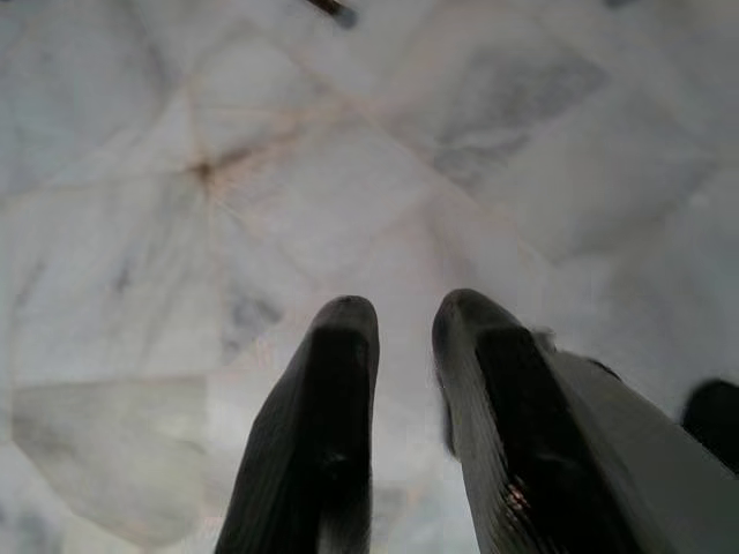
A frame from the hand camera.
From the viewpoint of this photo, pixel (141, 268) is 29.0 inches away.
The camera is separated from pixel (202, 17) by 32.1 inches.
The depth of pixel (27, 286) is 31.6 inches.
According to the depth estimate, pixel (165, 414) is 26.9 inches from the camera.
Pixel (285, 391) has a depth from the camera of 2.5 inches.
